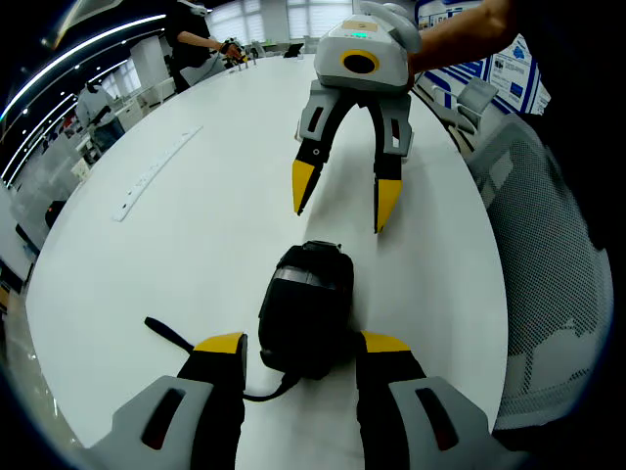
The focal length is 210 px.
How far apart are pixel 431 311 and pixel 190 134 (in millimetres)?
558

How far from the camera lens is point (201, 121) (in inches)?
16.84

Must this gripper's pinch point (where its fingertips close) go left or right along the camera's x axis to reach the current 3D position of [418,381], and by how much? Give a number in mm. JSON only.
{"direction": "right", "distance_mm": 35}

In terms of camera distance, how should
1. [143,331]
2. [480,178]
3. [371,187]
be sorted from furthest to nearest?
1. [480,178]
2. [371,187]
3. [143,331]

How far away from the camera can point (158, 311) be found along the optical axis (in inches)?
6.75

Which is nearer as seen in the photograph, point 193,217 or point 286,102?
point 193,217

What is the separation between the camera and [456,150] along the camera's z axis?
311 mm

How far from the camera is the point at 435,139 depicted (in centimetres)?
33.0

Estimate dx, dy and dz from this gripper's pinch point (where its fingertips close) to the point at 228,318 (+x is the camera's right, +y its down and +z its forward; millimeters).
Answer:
(-77, 15, 55)

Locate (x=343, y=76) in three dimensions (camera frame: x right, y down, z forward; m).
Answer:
(0.028, -0.126, 0.123)

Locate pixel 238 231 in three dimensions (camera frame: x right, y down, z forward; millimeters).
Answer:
(-78, -8, 223)

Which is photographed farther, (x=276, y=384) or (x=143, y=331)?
(x=143, y=331)

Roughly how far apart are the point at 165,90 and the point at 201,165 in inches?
221.21

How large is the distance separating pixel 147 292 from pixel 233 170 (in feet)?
0.686

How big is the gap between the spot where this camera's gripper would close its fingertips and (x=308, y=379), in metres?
0.060

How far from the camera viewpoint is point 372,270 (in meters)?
0.191

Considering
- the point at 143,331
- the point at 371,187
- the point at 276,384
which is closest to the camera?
the point at 276,384

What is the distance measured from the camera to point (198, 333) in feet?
0.532

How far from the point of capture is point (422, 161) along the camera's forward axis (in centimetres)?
28.6

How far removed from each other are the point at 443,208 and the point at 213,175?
33.3 centimetres

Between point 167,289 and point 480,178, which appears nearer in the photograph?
point 167,289

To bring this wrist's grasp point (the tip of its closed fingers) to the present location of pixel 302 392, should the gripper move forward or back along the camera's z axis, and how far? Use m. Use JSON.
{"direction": "forward", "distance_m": 0.019}

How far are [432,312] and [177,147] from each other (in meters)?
0.532

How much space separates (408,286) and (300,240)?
0.388 feet

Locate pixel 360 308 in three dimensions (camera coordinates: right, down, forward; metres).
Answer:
(0.046, 0.062, 0.172)

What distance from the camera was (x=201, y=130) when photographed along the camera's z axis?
393 mm

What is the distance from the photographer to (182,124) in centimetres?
44.5
